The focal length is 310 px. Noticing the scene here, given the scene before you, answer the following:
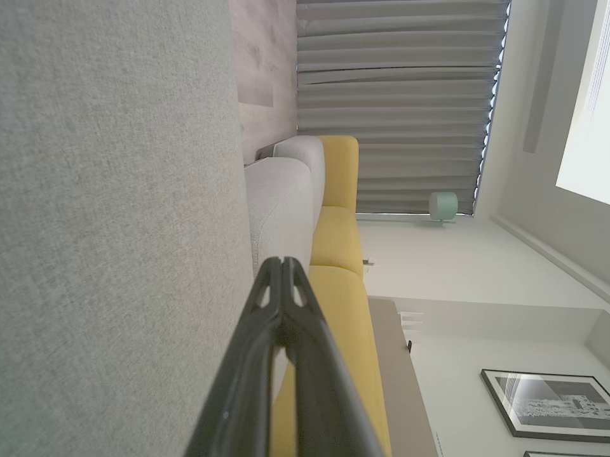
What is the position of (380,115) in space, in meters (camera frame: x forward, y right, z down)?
(3.463, 0.811, -1.224)

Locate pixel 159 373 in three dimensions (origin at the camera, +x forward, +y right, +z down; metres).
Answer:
(0.189, -0.094, 0.095)

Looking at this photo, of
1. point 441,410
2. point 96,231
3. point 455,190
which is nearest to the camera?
point 96,231

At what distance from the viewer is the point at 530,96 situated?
314.5 centimetres

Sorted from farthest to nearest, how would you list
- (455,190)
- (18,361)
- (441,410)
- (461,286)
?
1. (455,190)
2. (461,286)
3. (441,410)
4. (18,361)

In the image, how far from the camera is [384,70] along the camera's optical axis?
3.32m

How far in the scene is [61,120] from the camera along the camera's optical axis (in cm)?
12.1

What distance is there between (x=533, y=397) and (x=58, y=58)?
2.10 metres

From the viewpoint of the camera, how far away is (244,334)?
7.1 centimetres

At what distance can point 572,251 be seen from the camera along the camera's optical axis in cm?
250.3

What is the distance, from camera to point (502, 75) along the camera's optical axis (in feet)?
10.35

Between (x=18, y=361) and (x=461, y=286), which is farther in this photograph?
(x=461, y=286)

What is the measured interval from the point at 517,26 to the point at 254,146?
2933mm

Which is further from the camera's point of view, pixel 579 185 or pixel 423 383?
pixel 579 185

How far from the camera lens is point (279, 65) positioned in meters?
2.40

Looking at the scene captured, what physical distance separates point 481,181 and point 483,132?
0.52m

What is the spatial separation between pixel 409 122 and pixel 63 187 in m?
3.73

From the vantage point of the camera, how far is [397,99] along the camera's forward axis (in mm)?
3399

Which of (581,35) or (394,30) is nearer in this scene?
(581,35)

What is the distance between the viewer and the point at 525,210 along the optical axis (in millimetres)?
3119

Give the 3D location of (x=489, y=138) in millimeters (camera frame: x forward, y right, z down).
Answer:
(3350, 1894, -932)

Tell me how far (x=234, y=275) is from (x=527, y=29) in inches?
153.78

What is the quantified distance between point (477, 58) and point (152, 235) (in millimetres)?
3893
